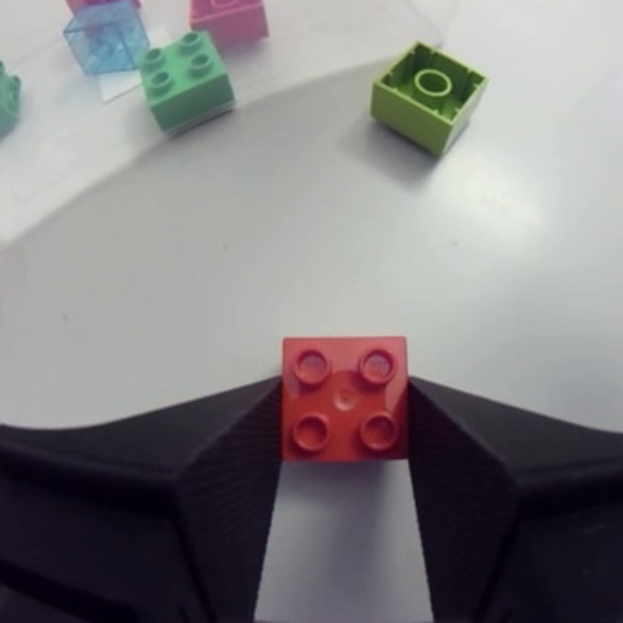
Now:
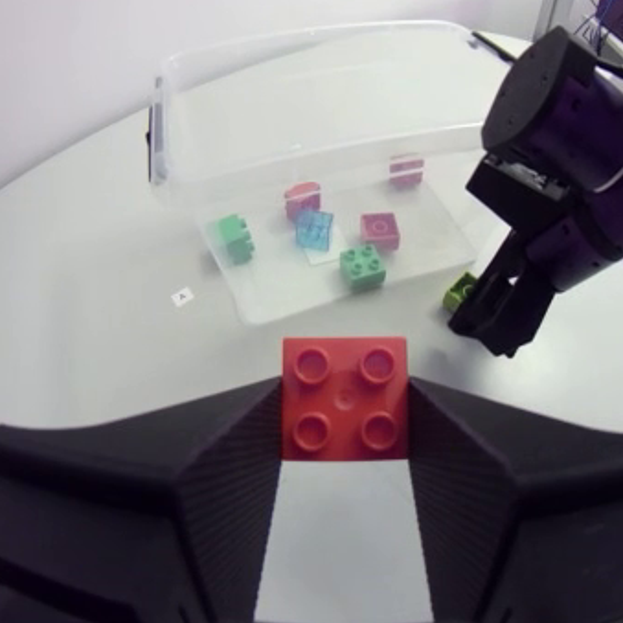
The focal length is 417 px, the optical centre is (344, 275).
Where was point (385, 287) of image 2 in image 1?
[239, 110]
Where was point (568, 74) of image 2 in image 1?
out of view
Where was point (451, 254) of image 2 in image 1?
[381, 19]
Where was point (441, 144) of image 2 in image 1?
out of view
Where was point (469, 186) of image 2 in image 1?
out of view
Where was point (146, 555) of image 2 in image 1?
on the gripper
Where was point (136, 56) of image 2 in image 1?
out of view
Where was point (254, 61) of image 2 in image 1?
out of view
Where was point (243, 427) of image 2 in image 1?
on the gripper
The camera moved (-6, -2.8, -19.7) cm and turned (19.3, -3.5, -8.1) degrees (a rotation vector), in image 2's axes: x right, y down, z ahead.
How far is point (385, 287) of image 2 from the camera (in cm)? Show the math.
Same point in image 1: (239, 110)
Lens distortion: too large to triangulate
Estimated depth ≈ 36.9 cm
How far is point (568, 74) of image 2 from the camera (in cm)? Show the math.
Same point in image 1: out of view, so can't triangulate
Estimated depth ≈ 15.0 cm
